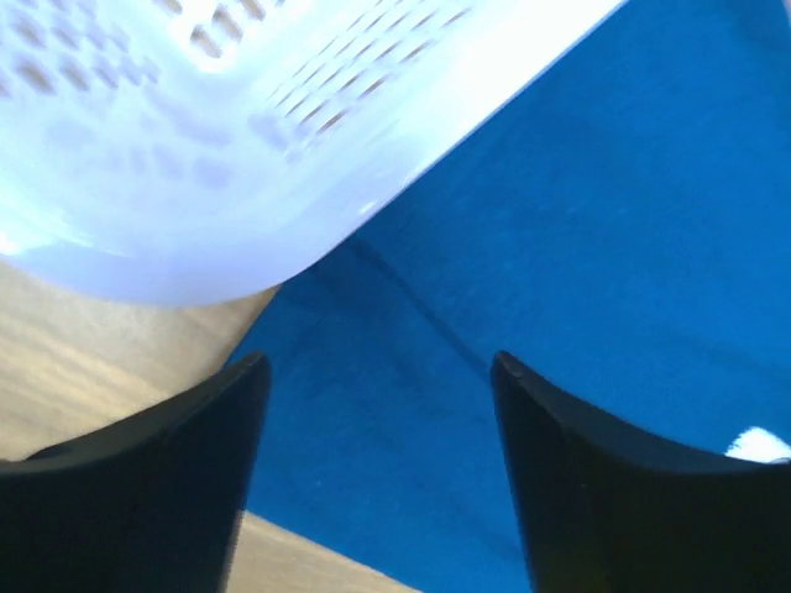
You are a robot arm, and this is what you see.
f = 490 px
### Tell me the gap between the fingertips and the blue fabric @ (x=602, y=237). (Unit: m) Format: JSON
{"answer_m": 0.134}

